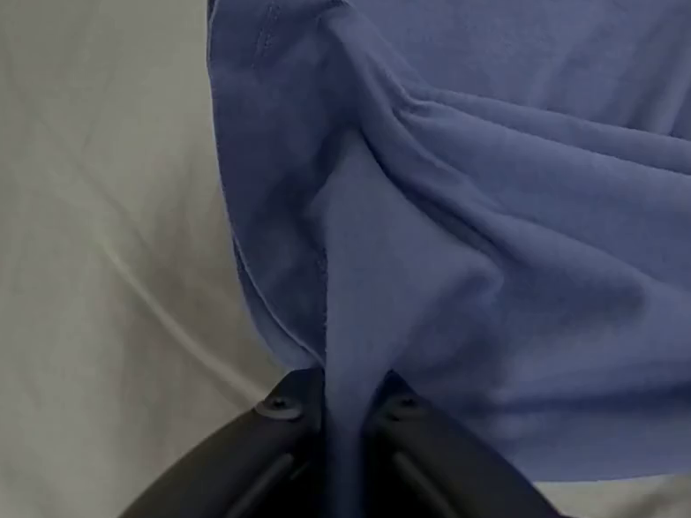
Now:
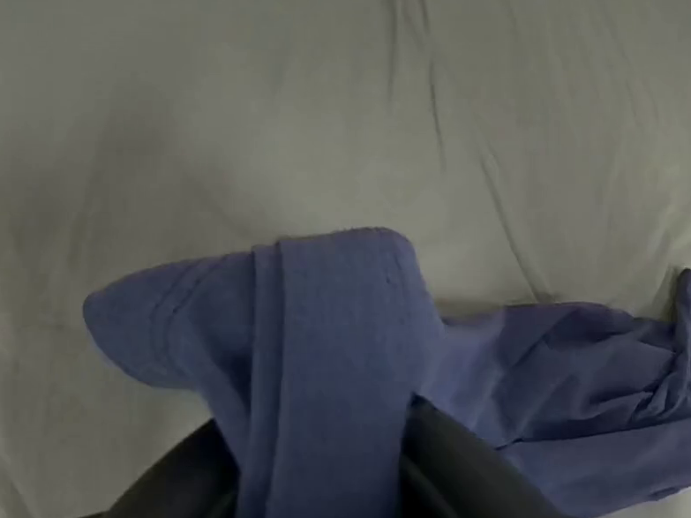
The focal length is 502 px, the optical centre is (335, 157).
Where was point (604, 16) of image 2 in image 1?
out of view
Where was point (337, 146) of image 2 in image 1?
hidden
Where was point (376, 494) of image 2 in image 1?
on the gripper
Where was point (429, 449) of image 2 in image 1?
on the gripper
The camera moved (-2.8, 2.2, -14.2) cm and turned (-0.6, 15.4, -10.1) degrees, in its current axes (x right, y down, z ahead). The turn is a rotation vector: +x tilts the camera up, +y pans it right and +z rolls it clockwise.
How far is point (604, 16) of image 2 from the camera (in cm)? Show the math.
In image 1: out of view, so can't triangulate
Estimated depth ≈ 55.2 cm
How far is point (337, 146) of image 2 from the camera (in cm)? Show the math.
In image 1: hidden, so can't triangulate
Estimated depth ≈ 32.0 cm
